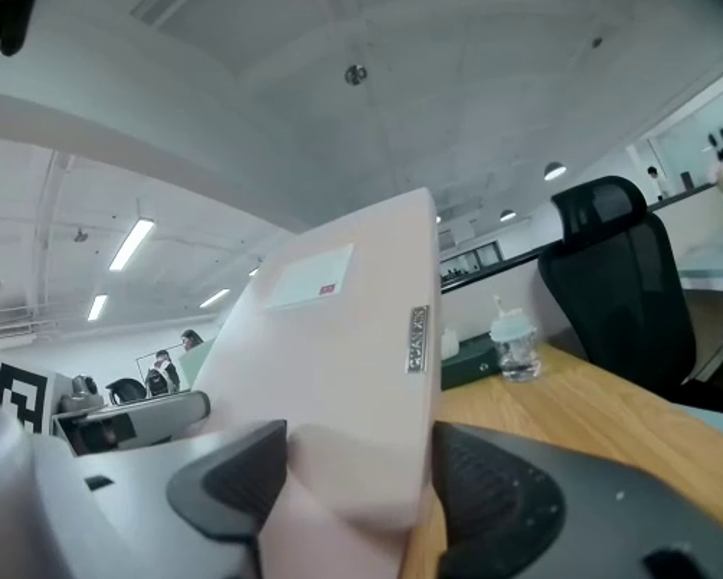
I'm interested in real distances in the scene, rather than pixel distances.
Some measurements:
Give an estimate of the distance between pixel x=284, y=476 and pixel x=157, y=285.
Close to 5.68 m.
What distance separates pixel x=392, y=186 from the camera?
Depth: 4.25 m.
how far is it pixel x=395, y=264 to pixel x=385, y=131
I get 3.68 m.
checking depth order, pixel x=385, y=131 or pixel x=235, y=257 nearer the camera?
Pixel x=385, y=131 is closer.
